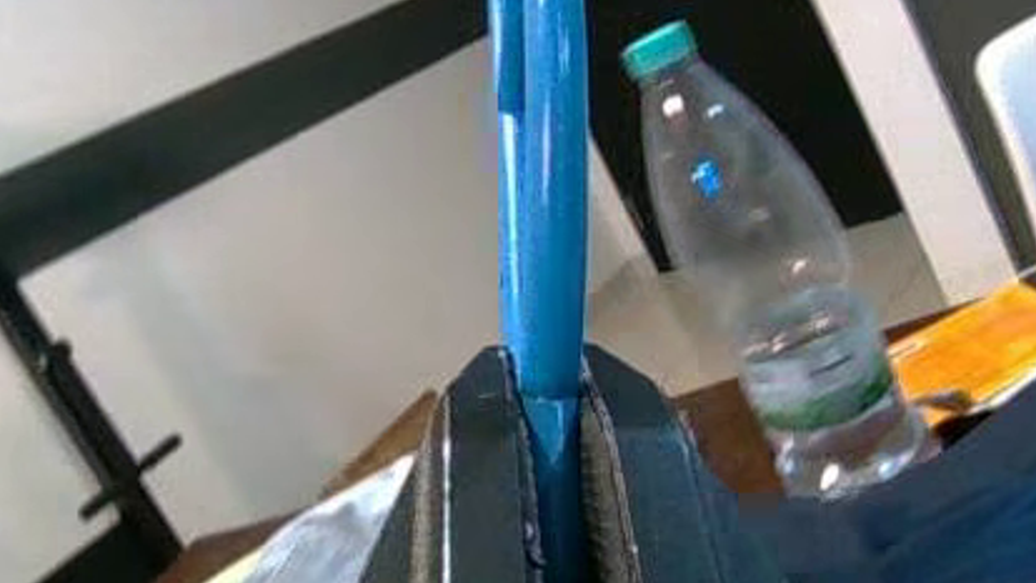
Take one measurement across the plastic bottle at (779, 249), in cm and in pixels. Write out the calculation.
True span ≈ 7.7 cm
Edges: (696, 292), (837, 221)
Span in the image = √((837 - 696)² + (292 - 221)²) = 158 px
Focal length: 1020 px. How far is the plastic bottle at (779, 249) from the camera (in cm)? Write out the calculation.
Depth = focal length × true span / span in the image = 1020 × 7.7 / 158 = 49.7 cm
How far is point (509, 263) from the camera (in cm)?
10.0
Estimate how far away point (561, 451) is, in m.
0.092
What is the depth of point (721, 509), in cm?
8.1
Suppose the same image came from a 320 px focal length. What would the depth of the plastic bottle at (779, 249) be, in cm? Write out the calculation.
Depth = focal length × true span / span in the image = 320 × 7.7 / 158 = 15.6 cm
